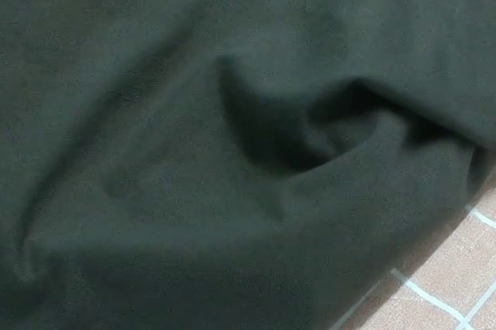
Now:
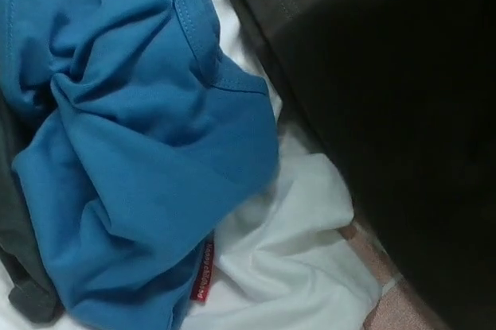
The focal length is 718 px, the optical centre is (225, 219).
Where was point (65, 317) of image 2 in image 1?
out of view
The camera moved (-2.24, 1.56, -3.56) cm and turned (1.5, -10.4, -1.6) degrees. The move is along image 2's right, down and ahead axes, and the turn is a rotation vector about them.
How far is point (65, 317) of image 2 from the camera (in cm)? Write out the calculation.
Same point in image 1: out of view, so can't triangulate
Depth ~ 34.9 cm
